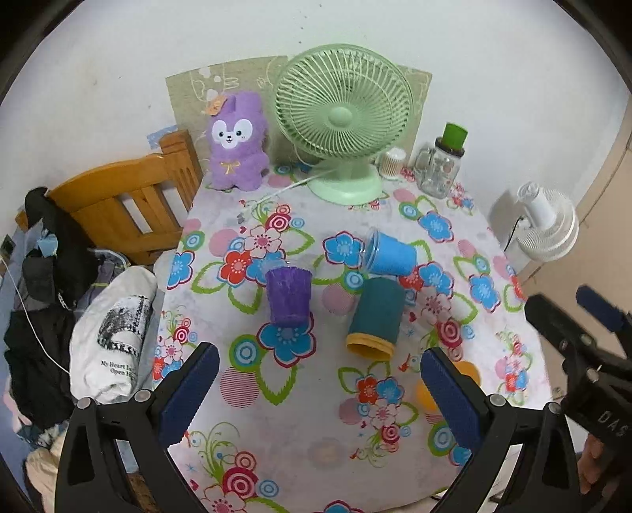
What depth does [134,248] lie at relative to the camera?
0.70m

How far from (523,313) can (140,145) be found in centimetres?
99.2

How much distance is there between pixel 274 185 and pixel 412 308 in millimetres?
396

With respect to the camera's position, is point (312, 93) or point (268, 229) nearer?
point (312, 93)

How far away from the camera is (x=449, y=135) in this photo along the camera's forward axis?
40.4cm

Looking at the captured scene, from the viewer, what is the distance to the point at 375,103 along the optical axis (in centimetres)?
26.8

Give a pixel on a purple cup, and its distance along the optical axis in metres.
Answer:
(288, 294), 0.315 metres

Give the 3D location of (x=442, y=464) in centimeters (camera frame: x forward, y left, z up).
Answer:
(23.6, -18.0, -27.6)

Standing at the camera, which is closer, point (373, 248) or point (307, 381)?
point (307, 381)

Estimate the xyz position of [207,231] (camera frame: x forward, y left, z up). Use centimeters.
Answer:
(44.9, 22.4, 8.8)

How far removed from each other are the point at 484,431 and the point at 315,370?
28.5cm

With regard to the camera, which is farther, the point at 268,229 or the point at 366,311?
the point at 268,229

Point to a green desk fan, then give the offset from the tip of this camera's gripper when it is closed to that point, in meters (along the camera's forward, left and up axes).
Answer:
[344,118], offset (0.166, -0.038, 0.259)

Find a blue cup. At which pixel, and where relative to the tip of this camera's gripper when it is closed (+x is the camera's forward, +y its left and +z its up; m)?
(391,255), offset (0.227, -0.112, 0.065)

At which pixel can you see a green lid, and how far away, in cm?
(454, 137), 39.8 cm

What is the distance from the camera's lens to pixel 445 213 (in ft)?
1.65

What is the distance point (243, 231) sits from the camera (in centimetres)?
45.0

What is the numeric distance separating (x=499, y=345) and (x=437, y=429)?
19.1cm

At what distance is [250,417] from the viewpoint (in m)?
0.28

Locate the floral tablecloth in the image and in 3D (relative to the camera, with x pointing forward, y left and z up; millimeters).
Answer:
[308, 414], at (285, 13, -187)

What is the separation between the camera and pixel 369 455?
253 mm

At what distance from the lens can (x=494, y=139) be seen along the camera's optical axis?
0.51 m
